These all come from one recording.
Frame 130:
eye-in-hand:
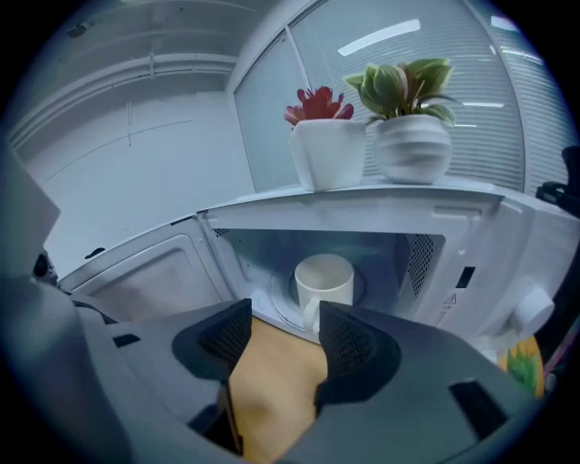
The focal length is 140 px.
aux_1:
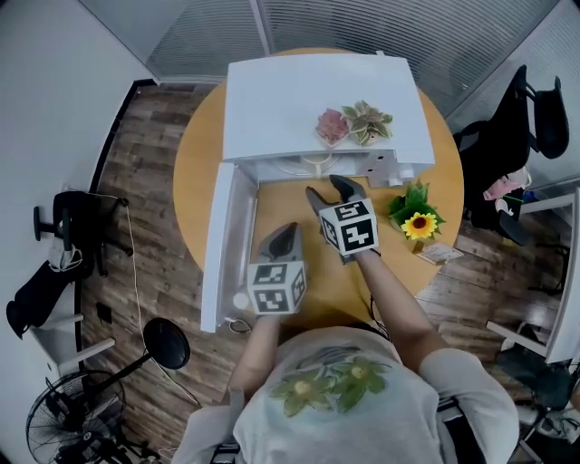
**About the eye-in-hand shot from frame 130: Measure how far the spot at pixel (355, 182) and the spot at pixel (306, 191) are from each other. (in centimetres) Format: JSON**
{"answer_cm": 3.7}

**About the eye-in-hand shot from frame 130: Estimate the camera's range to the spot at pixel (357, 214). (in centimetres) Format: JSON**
{"answer_cm": 9.1}

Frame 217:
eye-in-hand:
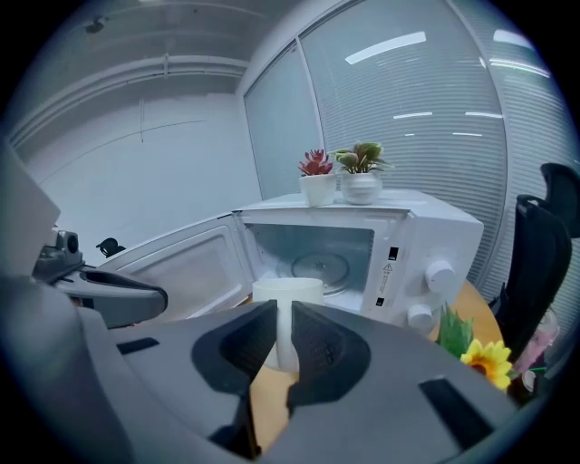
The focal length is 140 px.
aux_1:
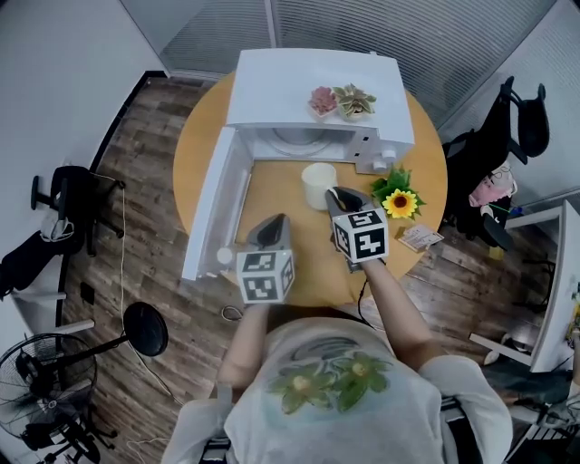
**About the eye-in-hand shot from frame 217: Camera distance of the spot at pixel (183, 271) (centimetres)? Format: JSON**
{"answer_cm": 24.4}

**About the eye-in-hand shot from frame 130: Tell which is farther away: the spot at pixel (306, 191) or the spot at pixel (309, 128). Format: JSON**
{"answer": "spot at pixel (306, 191)"}

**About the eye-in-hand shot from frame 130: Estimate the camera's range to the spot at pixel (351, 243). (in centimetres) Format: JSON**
{"answer_cm": 36.9}

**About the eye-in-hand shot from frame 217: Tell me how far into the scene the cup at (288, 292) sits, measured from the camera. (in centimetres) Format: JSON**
{"answer_cm": 12.2}

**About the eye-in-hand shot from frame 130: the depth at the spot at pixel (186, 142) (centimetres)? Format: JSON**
{"answer_cm": 121.6}

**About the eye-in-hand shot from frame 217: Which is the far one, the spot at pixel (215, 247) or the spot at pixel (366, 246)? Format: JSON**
{"answer": "spot at pixel (366, 246)"}

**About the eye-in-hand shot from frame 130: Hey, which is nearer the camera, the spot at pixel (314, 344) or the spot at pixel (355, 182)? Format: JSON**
{"answer": "spot at pixel (355, 182)"}

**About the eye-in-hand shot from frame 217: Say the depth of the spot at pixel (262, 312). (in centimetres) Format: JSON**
{"answer_cm": 9.3}

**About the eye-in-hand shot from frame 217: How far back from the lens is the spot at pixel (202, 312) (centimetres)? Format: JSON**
{"answer_cm": 27.3}

